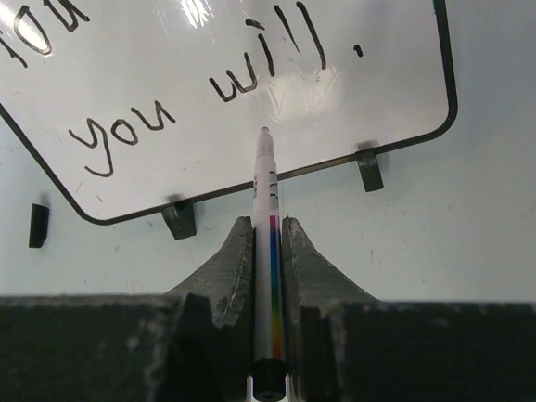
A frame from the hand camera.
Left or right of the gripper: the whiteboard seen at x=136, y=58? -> left
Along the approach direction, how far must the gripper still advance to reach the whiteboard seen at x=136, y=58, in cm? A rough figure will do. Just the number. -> 14
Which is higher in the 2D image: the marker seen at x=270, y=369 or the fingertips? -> the fingertips
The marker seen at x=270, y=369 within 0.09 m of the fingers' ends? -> yes
